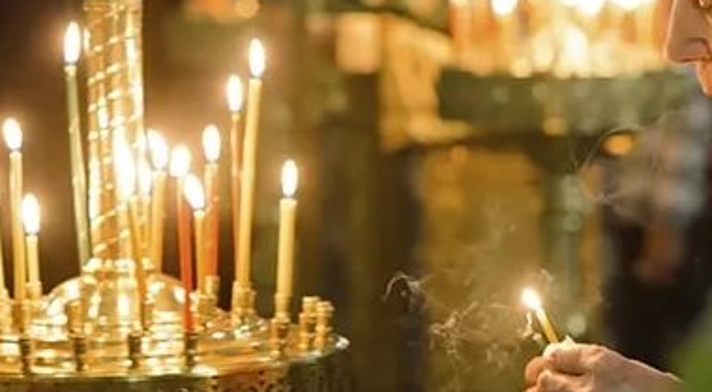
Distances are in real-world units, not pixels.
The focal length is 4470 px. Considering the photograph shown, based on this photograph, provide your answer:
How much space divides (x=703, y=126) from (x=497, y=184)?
678mm

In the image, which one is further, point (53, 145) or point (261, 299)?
point (53, 145)

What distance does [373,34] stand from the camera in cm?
1015

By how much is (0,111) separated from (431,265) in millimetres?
3829

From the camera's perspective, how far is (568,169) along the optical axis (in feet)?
30.6

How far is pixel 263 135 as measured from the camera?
1012 cm

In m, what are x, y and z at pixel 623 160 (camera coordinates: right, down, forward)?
(0.59, -0.08, 9.93)

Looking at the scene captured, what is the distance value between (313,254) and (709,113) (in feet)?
3.15

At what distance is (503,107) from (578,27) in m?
0.51

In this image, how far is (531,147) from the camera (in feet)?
31.2

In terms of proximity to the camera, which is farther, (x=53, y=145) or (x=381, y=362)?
(x=53, y=145)

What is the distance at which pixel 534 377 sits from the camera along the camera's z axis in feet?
12.1

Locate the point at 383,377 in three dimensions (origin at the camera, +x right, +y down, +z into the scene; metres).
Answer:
(0.06, 0.40, 9.76)

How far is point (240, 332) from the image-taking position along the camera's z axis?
408 centimetres

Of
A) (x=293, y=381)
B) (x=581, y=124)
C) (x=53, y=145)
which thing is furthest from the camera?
(x=53, y=145)

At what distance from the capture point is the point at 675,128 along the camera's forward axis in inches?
398

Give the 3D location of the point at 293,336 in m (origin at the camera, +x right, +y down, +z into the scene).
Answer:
(-0.06, 0.13, 4.07)

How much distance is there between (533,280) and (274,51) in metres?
5.63

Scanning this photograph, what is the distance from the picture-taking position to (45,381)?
387 cm

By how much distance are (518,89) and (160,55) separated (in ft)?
16.5

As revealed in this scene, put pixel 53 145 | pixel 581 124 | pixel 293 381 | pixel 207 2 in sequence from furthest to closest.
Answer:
pixel 53 145, pixel 207 2, pixel 581 124, pixel 293 381

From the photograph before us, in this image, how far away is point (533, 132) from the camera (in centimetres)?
943

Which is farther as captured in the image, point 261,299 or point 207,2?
point 207,2
